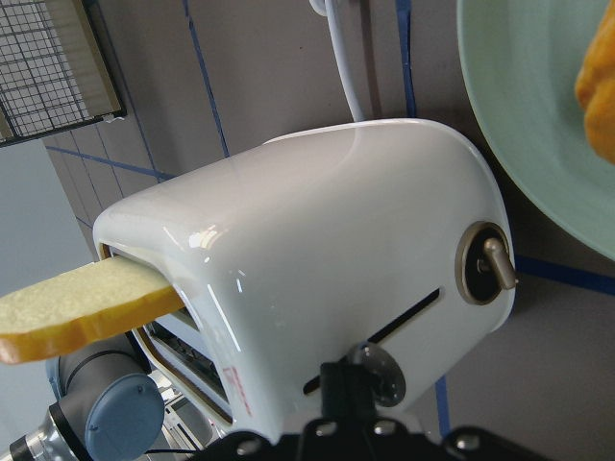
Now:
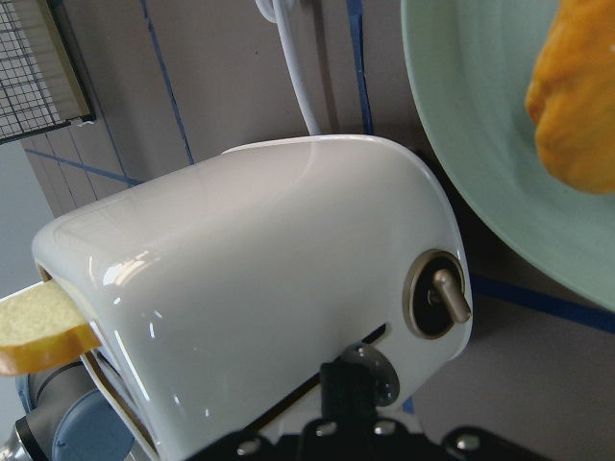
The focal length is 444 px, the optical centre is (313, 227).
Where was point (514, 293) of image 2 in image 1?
[552, 270]
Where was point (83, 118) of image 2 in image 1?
[114, 114]
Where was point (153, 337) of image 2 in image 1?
[241, 292]
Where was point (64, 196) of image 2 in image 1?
[87, 193]
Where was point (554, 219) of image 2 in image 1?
[596, 196]
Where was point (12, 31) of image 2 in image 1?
[44, 30]
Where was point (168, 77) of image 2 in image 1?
[207, 72]
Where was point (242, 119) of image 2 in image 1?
[282, 111]
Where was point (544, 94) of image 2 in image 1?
[595, 80]
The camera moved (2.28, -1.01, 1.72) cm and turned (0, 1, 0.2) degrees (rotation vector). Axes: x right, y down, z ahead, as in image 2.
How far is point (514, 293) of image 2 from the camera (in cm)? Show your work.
Same point in image 1: (552, 270)
Lens distortion: small
Corrected for the turn = (552, 270) rotated by (0, -1, -0.2) degrees = (542, 269)
Parallax in x = 542 - 514 = 28 px
Pixels from centre = 542 - 313 = 229 px
Depth = (focal length · move right - pixels from centre · move ahead) / parallax = (444 · 2.28 - 229 · 1.72) / 28 = (1012.32 - 393.88) / 28 = 618.44 / 28 = 22.1 cm
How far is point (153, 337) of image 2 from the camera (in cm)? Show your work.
Same point in image 1: (241, 292)
Lens distortion: small
Corrected for the turn = (241, 292) rotated by (0, -1, -0.2) degrees = (233, 292)
Parallax in x = 233 - 153 = 80 px
Pixels from centre = 233 - 313 = -80 px
Depth = (focal length · move right - pixels from centre · move ahead) / parallax = (444 · 2.28 - (-80) · 1.72) / 80 = (1012.32 - (-137.6)) / 80 = 1149.92 / 80 = 14.4 cm
